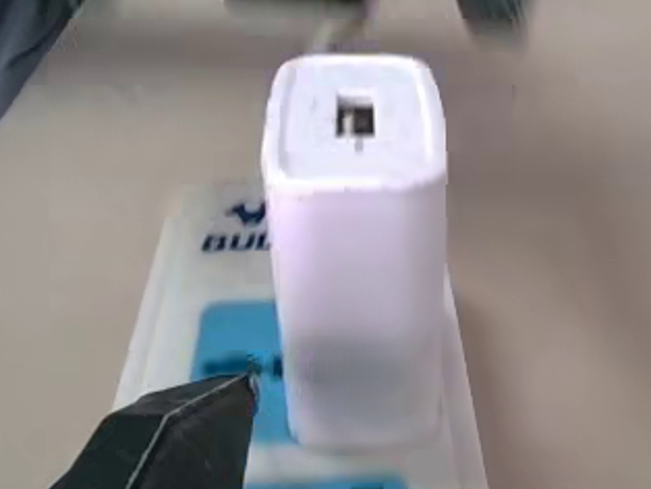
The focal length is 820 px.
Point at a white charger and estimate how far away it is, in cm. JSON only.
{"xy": [355, 121], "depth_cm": 12.2}
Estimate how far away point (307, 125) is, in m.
0.121
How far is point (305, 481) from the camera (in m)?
0.130
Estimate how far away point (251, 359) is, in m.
0.148
